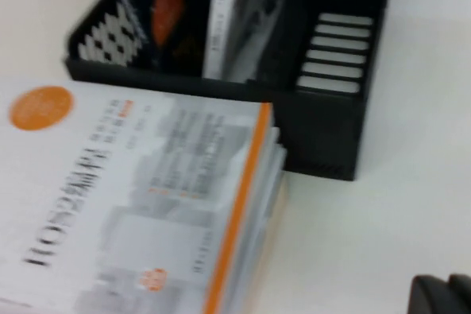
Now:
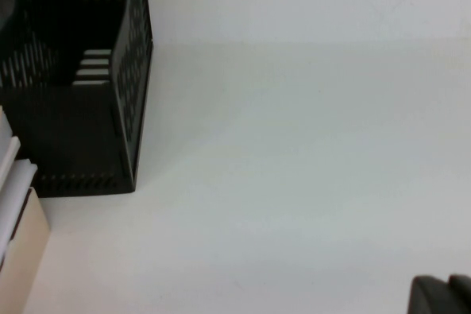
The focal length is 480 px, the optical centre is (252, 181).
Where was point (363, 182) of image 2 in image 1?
out of view
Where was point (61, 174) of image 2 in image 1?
[302, 157]
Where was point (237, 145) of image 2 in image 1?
[460, 149]
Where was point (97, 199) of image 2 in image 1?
[325, 180]
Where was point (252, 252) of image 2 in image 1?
[458, 267]
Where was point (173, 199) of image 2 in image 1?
[390, 196]
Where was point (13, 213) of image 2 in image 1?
[270, 194]
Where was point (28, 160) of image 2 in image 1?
[281, 145]
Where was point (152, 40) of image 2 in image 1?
[388, 9]
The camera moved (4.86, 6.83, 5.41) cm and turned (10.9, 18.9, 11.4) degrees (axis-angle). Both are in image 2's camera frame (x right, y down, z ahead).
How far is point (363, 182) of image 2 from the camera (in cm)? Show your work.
Same point in image 1: out of view, so can't triangulate
Depth by eye: about 38.9 cm
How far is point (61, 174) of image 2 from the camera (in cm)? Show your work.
Same point in image 1: (302, 157)
Lens distortion: small
Without the rotation = (302, 157) rotated by (-10.9, -18.9, -11.4) degrees = (145, 256)
Shift in x = 145 - 61 = 84 px
Pixels from centre = 145 - 252 = -107 px
Depth = (focal length * move right - pixels from centre * move ahead) / shift = (480 * 4.86 - (-107) * 5.41) / 84 = (2332.8 - (-578.87)) / 84 = 2911.67 / 84 = 34.7 cm
